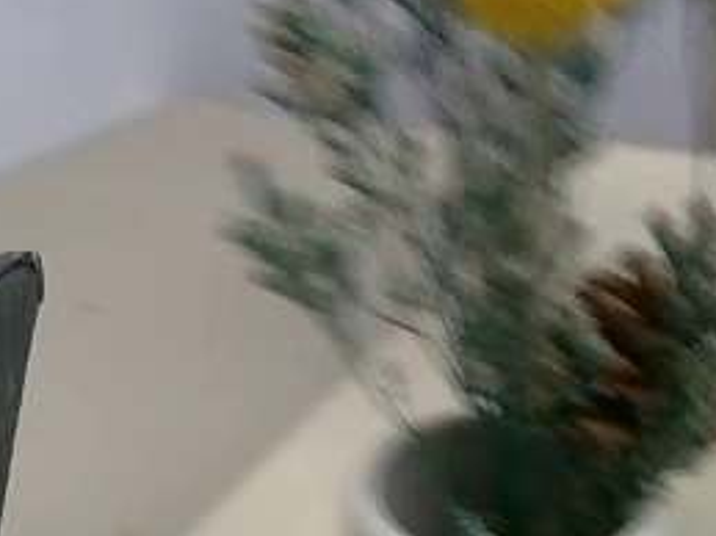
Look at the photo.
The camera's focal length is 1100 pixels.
I'm trying to tell which is farther from the camera, pixel (277, 468) or pixel (673, 258). Answer: pixel (277, 468)
Quick one: depth of pixel (551, 100)? Answer: 7.1 inches
Pixel (23, 147) further away than pixel (667, 341)? Reply YES or NO. Answer: YES
Give the depth of pixel (639, 288) relative to the camera. Answer: 7.8 inches
Estimate the real-world distance between pixel (551, 100) and pixel (277, 468). Answer: 11.7 inches
